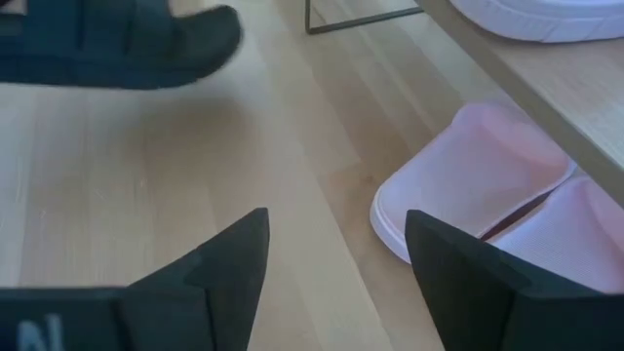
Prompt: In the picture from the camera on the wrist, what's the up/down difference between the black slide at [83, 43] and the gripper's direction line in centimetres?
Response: 6.4 cm up

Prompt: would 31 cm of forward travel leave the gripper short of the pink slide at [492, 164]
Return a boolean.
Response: False

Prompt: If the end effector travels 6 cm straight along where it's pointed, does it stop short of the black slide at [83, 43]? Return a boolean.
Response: True

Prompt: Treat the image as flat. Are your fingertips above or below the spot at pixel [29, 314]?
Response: Above

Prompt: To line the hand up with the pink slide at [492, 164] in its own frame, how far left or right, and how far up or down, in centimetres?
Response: 15.1 cm right, then 3.4 cm down

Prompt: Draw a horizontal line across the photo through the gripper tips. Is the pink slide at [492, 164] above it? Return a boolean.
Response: True

